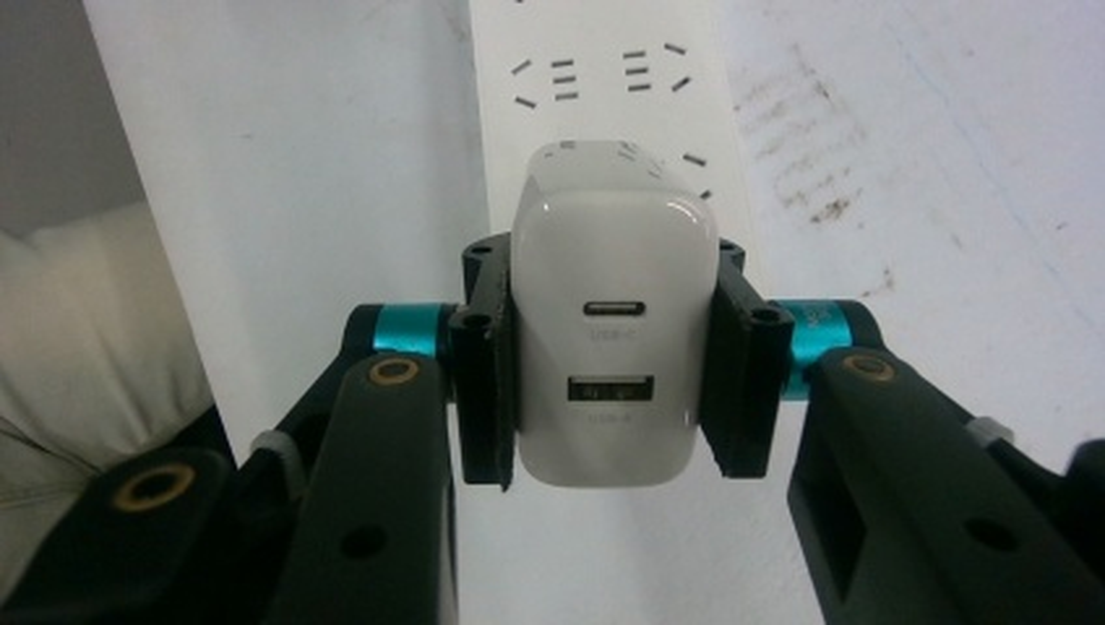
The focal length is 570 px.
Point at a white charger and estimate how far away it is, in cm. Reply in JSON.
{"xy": [616, 233], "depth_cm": 8.4}
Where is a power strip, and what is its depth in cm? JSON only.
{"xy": [595, 69], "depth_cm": 19.5}
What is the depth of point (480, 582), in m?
0.195
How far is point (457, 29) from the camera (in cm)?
23.4
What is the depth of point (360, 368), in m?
0.074
